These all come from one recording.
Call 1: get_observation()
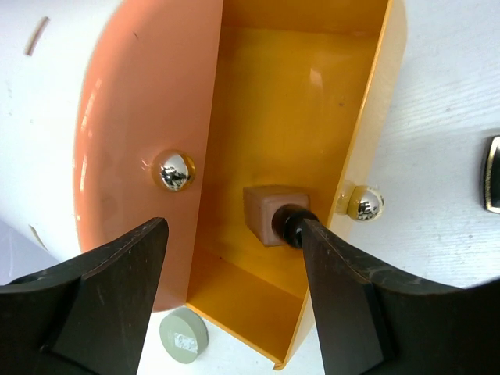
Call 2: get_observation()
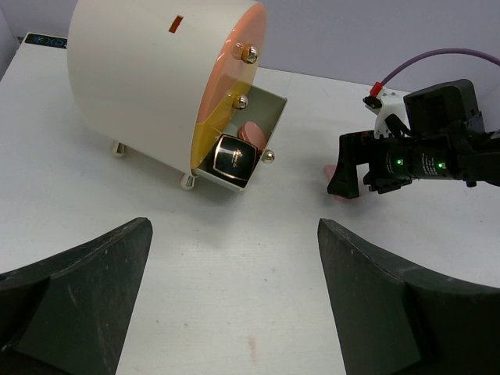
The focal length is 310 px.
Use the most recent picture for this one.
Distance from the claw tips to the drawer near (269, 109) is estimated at 410 mm.
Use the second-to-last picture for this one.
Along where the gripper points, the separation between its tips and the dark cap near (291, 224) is 15 mm.
